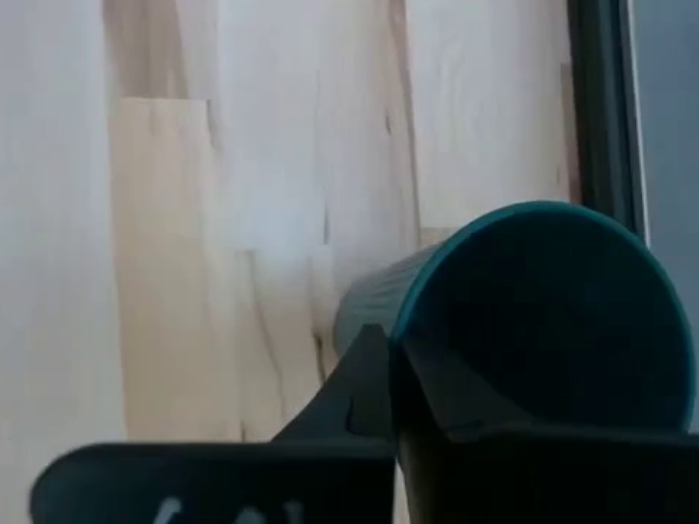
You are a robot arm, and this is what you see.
The distance separating the cup near (546,322) and the spot at (520,104) is roughly 13.9 cm.
The range from the camera to the cup near (546,322) is 15.6 cm.
The spot at (651,453) appears at a camera distance of 3.5 cm.
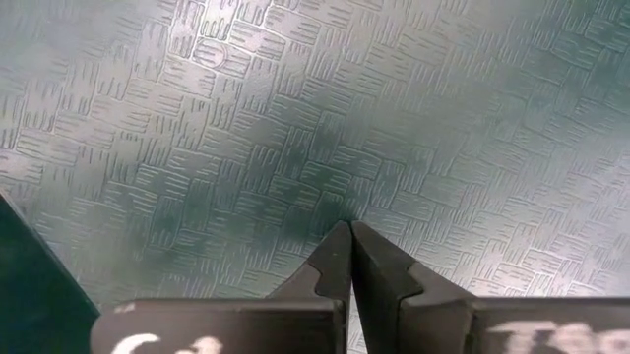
The distance separating the bare tray floor near (394,117) and the spot at (599,123) is roughly 7.5 cm.
The range from the camera to the bare tray floor near (394,117) is 10.3 cm.
The spot at (506,225) appears at a camera distance of 11.4 cm.
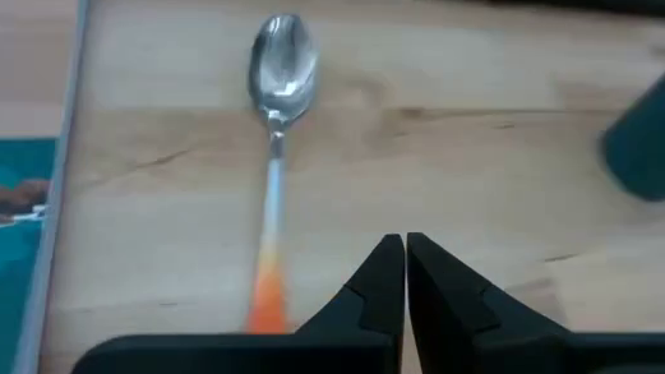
The distance separating the spot at (609,118) and the spoon near (276,138) is roughly 21.8 cm.
The range from the camera to the spot at (465,112) is 23.4 cm.
The spoon near (276,138) appears at a camera distance of 20.3 cm.
